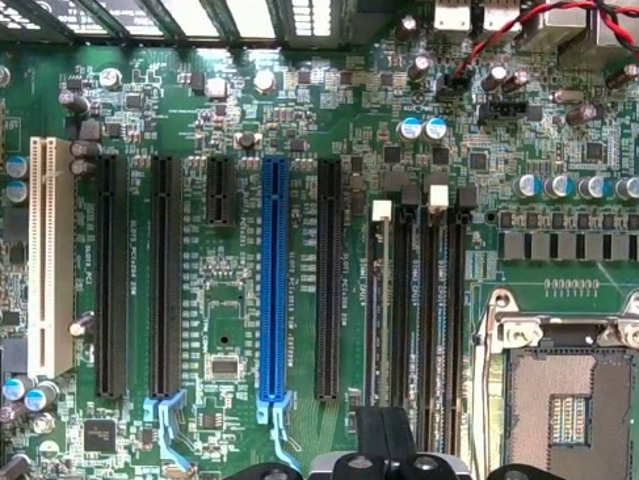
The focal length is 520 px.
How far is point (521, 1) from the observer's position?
18.9 centimetres

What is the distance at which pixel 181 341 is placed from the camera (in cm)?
20.3

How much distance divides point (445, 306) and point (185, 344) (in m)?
0.10

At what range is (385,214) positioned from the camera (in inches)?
7.02

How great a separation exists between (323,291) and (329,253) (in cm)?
1.4

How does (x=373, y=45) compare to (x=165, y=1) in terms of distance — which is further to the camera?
(x=373, y=45)

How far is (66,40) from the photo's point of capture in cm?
19.5

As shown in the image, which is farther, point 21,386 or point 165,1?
point 21,386

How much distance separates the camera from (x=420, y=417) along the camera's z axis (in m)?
0.20

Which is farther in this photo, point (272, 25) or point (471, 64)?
point (471, 64)

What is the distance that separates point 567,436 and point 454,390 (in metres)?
0.05

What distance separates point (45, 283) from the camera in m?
0.19

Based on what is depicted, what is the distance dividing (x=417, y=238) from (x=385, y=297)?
0.03 m

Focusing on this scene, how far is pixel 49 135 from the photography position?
0.20 meters

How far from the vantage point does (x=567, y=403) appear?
7.89 inches

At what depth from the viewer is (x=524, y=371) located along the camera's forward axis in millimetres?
199

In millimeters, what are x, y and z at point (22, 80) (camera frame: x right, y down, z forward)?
(-113, -61, 199)

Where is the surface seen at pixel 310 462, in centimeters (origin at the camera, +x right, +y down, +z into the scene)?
(-0.3, 8.7, 20.4)

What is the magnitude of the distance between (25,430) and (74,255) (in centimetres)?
7.1

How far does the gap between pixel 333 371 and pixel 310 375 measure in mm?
10

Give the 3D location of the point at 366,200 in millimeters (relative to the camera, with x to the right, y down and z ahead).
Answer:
(18, -16, 200)
